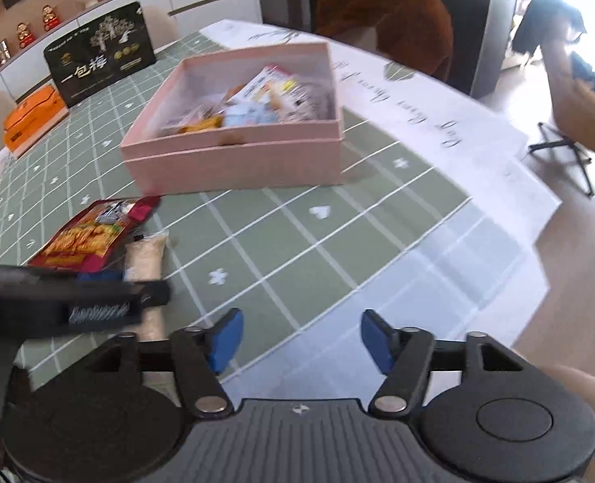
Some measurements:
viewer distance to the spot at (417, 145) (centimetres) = 28.9
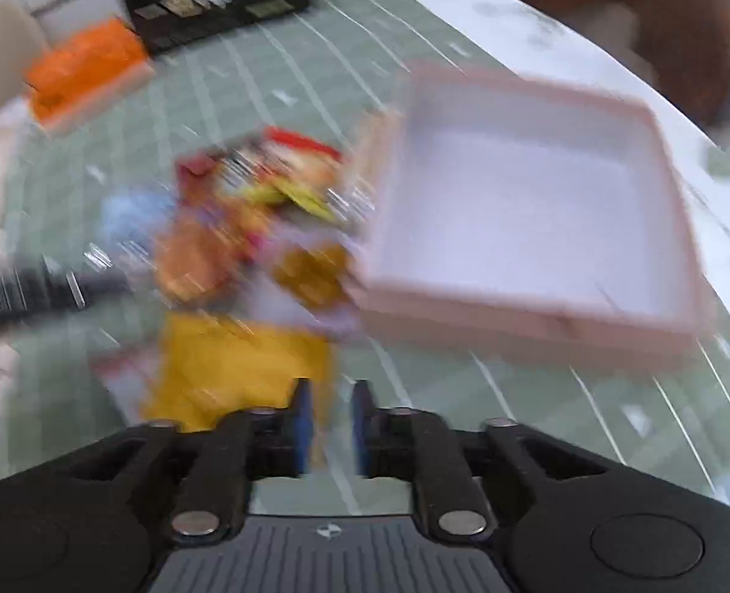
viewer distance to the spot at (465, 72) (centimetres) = 29.5
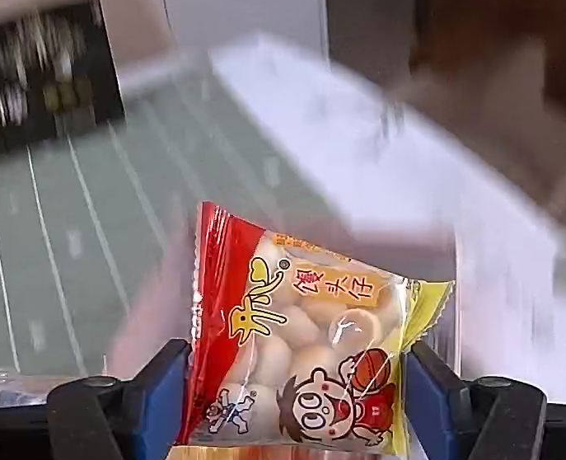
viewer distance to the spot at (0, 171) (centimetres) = 63.3
